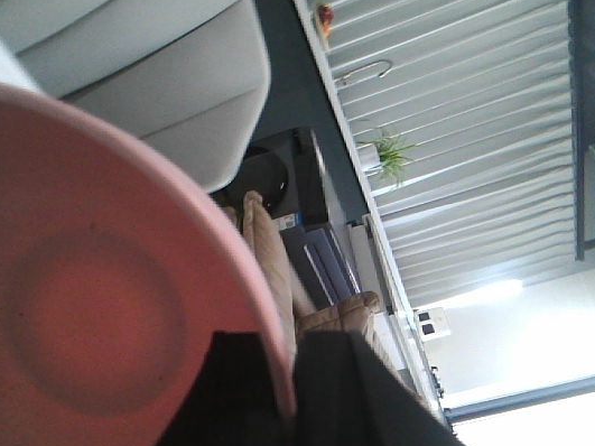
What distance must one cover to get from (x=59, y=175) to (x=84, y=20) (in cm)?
84.7

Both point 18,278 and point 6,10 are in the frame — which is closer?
point 18,278

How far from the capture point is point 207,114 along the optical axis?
3.362ft

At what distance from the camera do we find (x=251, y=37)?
101.3 centimetres

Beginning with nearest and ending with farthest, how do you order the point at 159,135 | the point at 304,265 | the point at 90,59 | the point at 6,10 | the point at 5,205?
the point at 5,205, the point at 6,10, the point at 90,59, the point at 159,135, the point at 304,265

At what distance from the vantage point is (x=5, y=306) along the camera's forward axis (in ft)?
0.521

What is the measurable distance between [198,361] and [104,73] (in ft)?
3.012

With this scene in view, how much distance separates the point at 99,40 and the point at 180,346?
0.880m

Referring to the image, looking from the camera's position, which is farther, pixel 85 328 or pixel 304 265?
pixel 304 265

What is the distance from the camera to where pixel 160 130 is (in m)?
1.019

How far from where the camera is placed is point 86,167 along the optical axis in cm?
13.4

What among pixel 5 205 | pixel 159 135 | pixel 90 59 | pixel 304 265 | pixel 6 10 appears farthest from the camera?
pixel 304 265

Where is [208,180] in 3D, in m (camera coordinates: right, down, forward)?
(-0.164, -0.078, 1.017)

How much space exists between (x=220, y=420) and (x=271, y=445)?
0.39 inches

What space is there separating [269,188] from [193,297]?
5.890 ft

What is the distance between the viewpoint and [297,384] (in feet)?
0.333

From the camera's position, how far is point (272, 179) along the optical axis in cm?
197.7

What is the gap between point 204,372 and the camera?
0.100 meters

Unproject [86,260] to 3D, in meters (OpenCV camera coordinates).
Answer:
(-0.060, 0.011, 0.156)

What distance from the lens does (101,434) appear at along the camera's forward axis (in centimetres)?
15.8

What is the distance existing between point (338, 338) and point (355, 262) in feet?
7.067

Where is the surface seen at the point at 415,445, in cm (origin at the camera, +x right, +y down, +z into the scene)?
(1.6, 3.1, 7.9)

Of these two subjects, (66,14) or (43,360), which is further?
(66,14)
